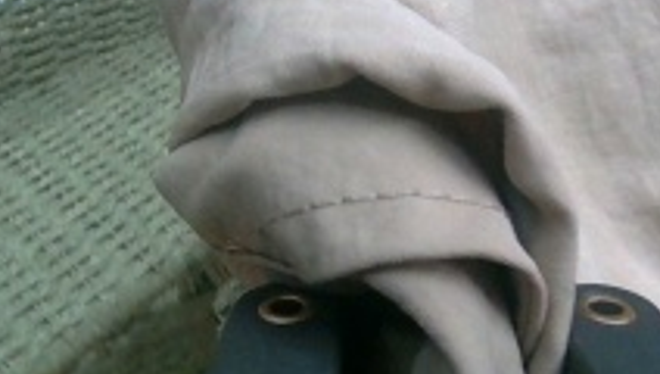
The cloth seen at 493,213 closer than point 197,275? Yes
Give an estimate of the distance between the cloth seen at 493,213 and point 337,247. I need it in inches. Around 0.7 in.
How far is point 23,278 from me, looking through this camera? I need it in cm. 32.0 cm from the camera.
